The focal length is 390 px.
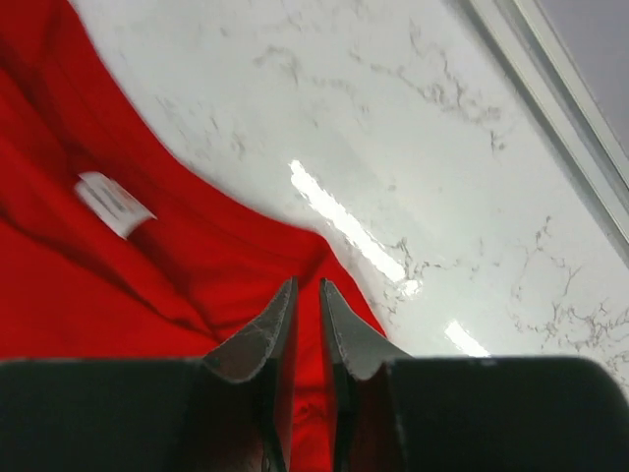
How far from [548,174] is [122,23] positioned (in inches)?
8.48

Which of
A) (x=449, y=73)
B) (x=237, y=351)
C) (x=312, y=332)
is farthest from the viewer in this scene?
(x=312, y=332)

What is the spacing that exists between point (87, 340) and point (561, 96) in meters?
0.262

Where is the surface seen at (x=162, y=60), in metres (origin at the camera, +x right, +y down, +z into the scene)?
(-0.063, -0.074, 0.159)

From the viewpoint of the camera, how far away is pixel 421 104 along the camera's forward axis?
0.182m

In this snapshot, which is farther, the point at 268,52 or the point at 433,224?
the point at 433,224

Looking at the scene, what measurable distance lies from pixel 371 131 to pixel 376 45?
0.122ft

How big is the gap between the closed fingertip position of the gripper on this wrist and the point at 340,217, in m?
0.053

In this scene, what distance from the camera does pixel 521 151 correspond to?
0.197m

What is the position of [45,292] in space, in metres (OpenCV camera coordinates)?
(-0.119, 0.025, 0.170)

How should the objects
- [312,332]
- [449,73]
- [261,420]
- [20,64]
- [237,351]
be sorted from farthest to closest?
[312,332], [449,73], [20,64], [237,351], [261,420]

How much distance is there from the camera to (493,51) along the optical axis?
0.181 meters

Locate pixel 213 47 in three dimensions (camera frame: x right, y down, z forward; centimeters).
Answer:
(-4.2, -8.0, 16.1)

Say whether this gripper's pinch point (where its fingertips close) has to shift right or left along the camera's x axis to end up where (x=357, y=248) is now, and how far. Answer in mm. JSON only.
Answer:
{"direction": "right", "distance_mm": 25}

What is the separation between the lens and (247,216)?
7.10 inches

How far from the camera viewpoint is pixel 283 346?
9.0 centimetres

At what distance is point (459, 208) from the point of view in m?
0.200

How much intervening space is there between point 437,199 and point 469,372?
173 mm

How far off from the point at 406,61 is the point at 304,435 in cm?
19.8

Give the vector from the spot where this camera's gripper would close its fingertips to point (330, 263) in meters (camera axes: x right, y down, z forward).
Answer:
(0.011, -0.008, 0.043)

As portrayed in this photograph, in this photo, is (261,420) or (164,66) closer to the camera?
(261,420)

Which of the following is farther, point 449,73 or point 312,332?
point 312,332

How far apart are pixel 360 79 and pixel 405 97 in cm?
2.3

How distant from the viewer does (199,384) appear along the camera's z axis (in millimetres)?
37

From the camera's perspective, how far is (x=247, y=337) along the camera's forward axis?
91 millimetres

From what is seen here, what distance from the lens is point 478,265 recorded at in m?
0.211

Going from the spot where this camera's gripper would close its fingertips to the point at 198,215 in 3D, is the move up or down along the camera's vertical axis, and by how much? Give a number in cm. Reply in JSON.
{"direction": "up", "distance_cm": 3.0}
